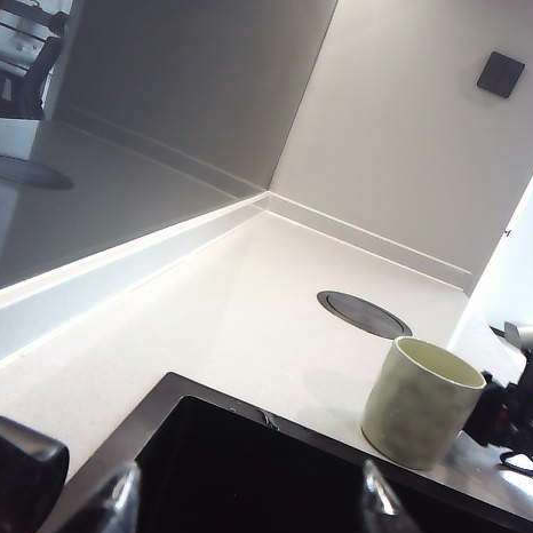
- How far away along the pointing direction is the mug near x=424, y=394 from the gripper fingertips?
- 27.6 cm
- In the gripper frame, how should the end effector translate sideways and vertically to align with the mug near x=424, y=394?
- 11.4 cm to the right; 22.4 cm down
